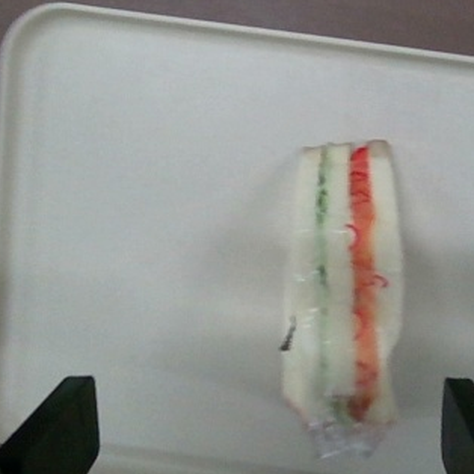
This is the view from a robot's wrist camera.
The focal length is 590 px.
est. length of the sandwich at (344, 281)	0.15 meters
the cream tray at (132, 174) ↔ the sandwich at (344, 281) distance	0.14 meters
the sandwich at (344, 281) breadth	0.06 meters
